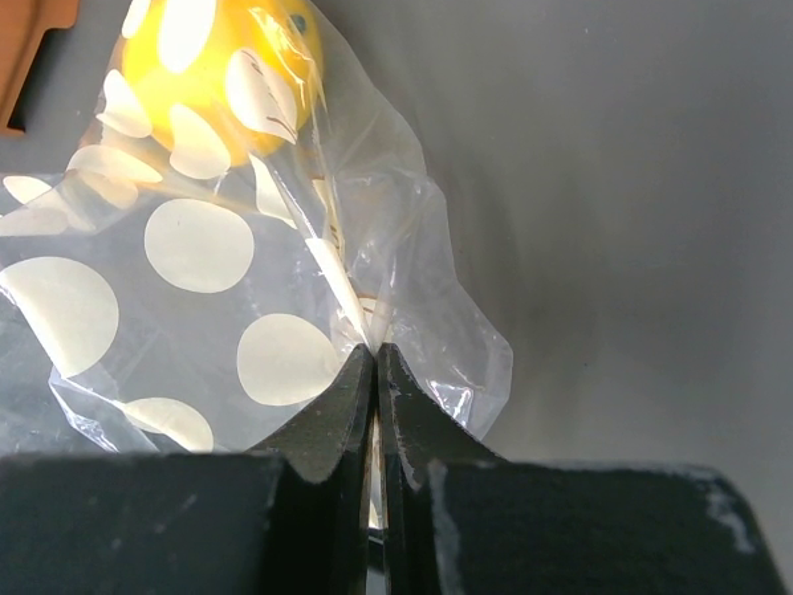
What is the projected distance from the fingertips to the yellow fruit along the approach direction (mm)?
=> 87mm
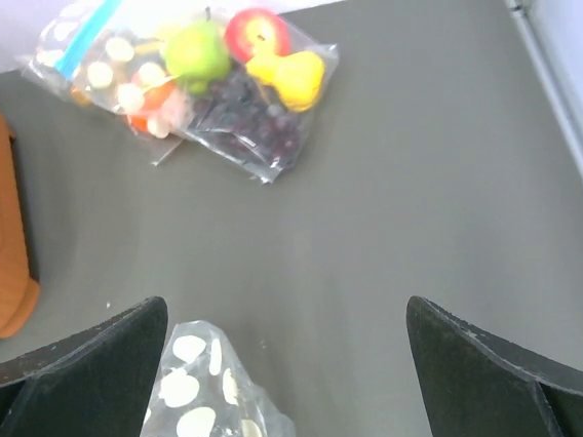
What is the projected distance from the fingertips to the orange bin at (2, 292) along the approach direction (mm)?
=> 147mm
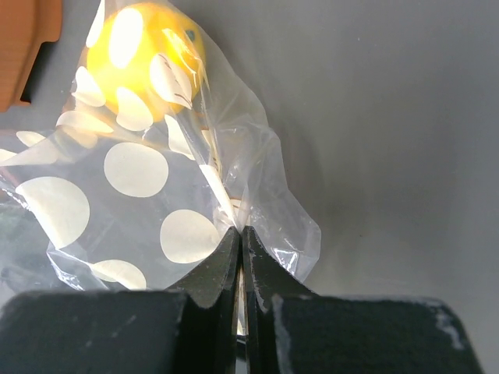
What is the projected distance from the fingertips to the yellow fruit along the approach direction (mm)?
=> 71mm
